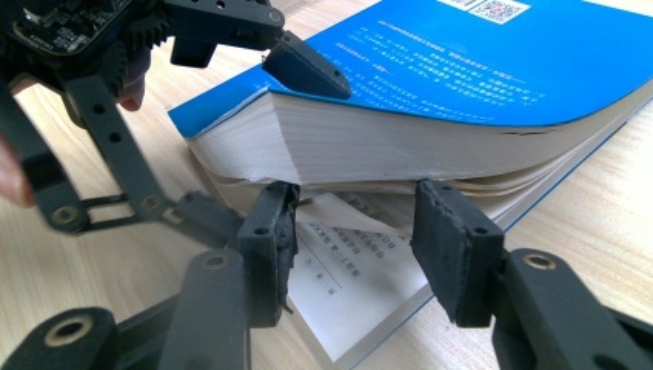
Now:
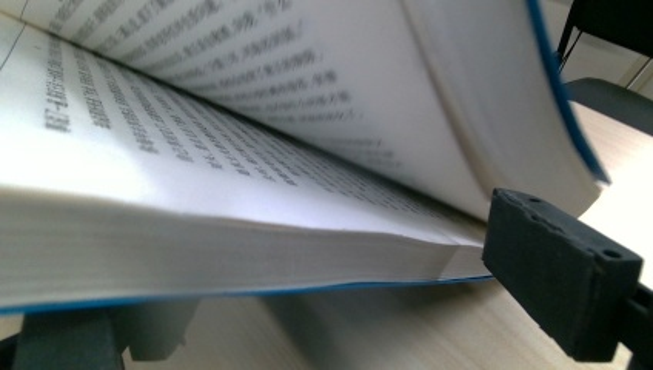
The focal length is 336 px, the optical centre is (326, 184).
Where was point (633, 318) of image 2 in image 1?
on the gripper
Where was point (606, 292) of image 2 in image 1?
on the gripper
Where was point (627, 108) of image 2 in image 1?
out of view
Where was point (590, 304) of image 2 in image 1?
on the gripper
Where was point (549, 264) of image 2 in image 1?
on the gripper
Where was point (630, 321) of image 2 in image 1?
on the gripper
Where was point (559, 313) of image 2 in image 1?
on the gripper
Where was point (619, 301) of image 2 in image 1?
on the gripper
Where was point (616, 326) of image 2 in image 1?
on the gripper
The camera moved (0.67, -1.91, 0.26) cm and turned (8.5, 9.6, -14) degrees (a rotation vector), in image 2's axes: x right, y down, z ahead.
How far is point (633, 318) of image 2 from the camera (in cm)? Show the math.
Match in image 1: it moves with the camera, so can't triangulate
Depth by eye ~ 5.8 cm
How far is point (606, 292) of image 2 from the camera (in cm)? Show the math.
Match in image 1: it moves with the camera, so can't triangulate
Depth by eye ~ 5.7 cm
